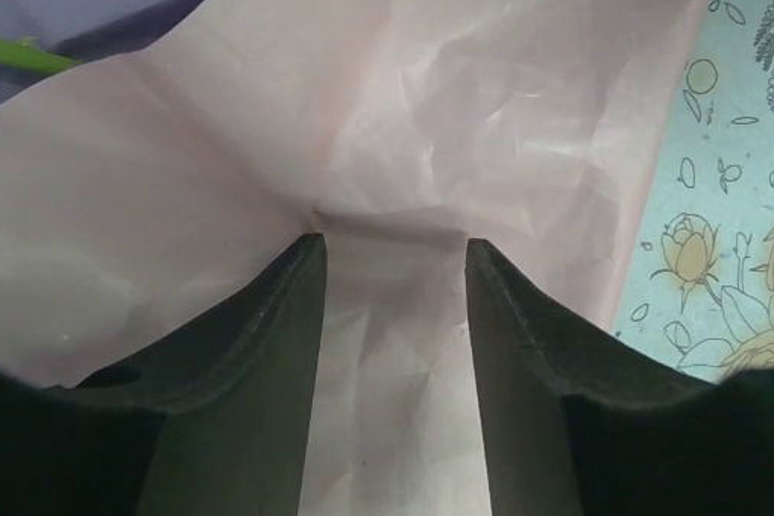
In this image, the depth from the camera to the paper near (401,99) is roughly 15.1 cm.
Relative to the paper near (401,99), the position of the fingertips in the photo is lower.
